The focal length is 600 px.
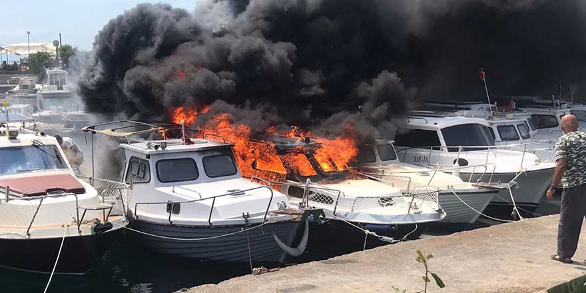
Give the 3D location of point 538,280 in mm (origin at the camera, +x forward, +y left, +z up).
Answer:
(6266, -2573, -1407)

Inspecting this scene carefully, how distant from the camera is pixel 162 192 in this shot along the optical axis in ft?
36.5

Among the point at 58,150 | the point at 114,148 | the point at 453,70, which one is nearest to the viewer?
the point at 58,150

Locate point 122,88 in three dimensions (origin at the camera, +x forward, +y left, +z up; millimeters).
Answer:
(19438, 5557, 1896)

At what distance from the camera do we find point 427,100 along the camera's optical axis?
24.5 metres

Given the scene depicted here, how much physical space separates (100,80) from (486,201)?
13409 mm

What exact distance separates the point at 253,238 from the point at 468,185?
18.4 ft

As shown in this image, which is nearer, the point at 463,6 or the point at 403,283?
the point at 403,283

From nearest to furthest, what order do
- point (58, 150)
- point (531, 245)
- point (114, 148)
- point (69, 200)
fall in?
point (531, 245), point (69, 200), point (58, 150), point (114, 148)

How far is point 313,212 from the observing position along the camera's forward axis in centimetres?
1001

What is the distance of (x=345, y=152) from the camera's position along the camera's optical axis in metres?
14.3

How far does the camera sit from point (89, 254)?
9.92 metres

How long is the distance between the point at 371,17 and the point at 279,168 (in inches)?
378

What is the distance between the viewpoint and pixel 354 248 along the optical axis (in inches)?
457

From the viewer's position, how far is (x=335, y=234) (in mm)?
11484

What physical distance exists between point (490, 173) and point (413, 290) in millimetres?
9388

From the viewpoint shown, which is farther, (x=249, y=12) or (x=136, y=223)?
(x=249, y=12)

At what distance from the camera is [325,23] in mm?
19047

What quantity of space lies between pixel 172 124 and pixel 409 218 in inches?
258

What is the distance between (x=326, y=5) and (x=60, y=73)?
747 inches

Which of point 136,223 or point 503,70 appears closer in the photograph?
point 136,223

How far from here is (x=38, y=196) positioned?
32.9 ft

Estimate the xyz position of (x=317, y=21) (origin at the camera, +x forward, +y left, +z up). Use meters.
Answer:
(19.20, -0.78, 4.01)
